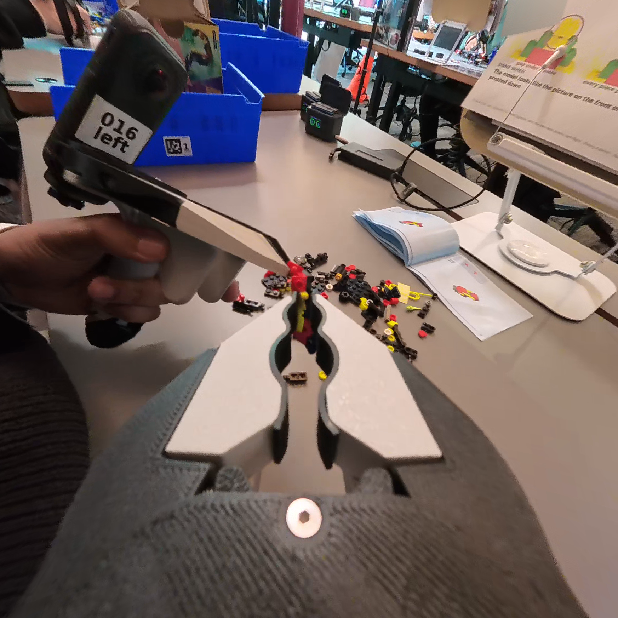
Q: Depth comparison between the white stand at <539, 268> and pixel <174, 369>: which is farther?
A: the white stand at <539, 268>
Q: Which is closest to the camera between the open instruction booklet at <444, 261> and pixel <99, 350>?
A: pixel <99, 350>
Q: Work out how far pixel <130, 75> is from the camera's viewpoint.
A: 18 centimetres
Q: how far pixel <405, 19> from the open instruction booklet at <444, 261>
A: 204 centimetres
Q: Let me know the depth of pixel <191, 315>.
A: 29 centimetres
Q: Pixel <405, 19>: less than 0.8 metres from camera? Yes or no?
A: no
